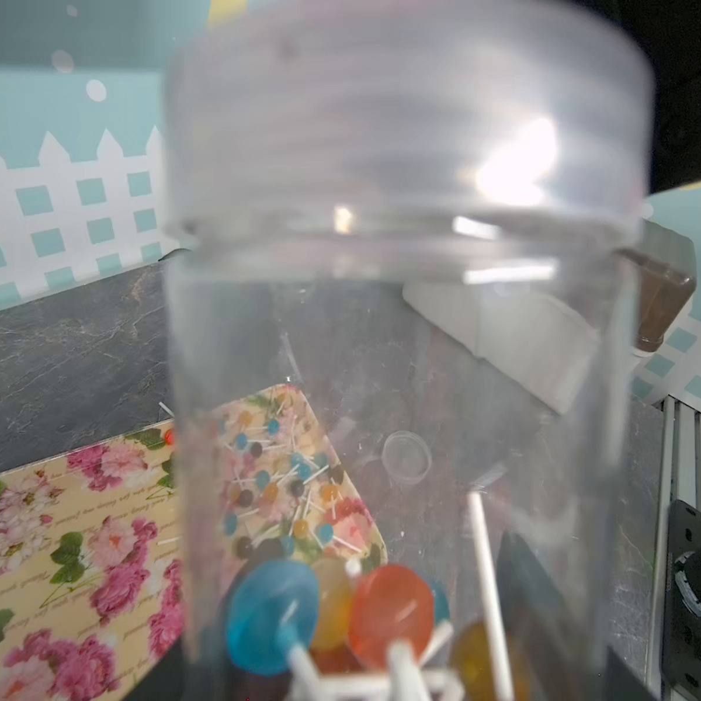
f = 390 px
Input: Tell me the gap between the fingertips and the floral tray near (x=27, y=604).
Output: About 0.319 m.
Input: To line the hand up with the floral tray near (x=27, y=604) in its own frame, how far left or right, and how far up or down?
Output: Left 0.243 m, down 0.182 m.
